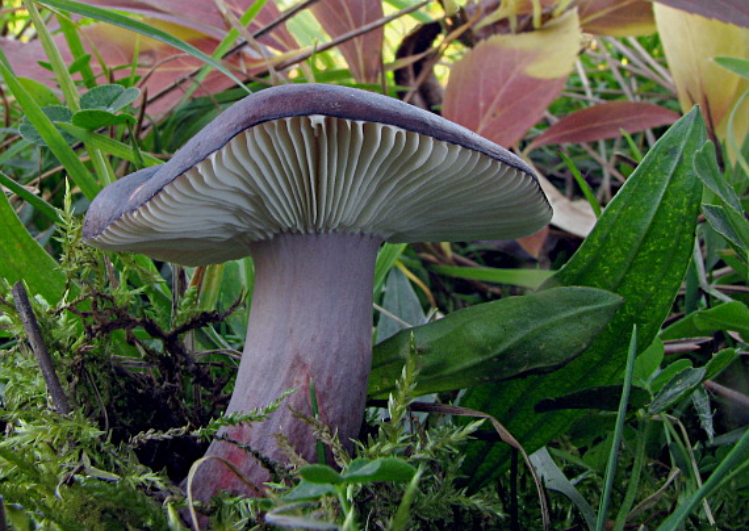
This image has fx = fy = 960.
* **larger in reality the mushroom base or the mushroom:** the mushroom
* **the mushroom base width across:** 22 millimetres
